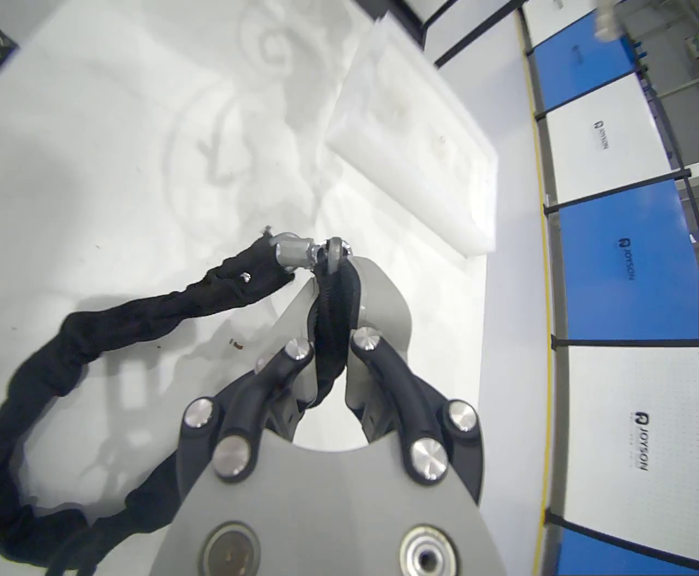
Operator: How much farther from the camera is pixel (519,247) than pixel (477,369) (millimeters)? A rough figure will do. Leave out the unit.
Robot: 1782
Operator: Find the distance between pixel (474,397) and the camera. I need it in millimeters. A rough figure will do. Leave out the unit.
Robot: 395
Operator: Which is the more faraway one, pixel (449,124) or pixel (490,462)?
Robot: pixel (490,462)
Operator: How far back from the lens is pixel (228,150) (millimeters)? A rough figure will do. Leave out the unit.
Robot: 219
